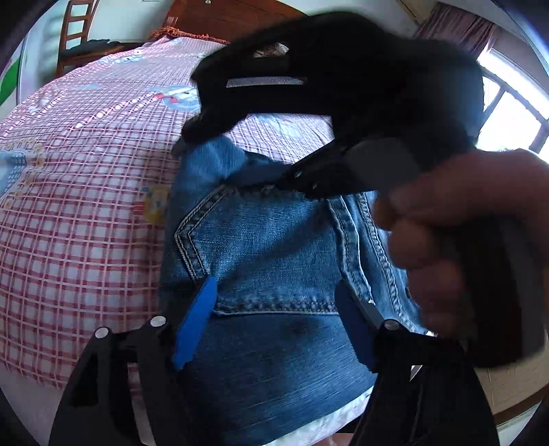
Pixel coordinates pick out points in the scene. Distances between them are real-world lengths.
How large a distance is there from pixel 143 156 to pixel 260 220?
0.136 meters

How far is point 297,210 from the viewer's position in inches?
6.35

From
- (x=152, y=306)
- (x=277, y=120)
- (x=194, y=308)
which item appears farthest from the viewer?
(x=277, y=120)

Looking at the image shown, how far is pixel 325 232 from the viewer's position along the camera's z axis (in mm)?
163

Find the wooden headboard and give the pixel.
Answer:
[240, 17]

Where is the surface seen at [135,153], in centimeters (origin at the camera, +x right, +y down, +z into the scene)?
(-13.7, -7.6, 16.4)

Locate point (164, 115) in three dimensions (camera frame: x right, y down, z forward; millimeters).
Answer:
(-150, -156, 227)

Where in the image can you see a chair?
(79, 31)

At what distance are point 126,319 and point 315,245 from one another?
13.9 cm

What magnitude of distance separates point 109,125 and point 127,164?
0.089 metres

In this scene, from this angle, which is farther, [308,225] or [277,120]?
[277,120]

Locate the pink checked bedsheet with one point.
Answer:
[79,191]

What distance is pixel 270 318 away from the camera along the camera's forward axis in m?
0.105

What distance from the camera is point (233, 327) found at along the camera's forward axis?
0.316 feet

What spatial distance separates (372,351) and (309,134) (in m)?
0.447

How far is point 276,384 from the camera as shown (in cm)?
8.1

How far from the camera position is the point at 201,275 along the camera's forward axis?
10.5 centimetres

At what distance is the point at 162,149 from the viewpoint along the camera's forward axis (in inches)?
7.23

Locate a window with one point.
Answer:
[507,113]

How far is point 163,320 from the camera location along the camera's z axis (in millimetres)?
66

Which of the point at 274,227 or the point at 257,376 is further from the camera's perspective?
the point at 274,227
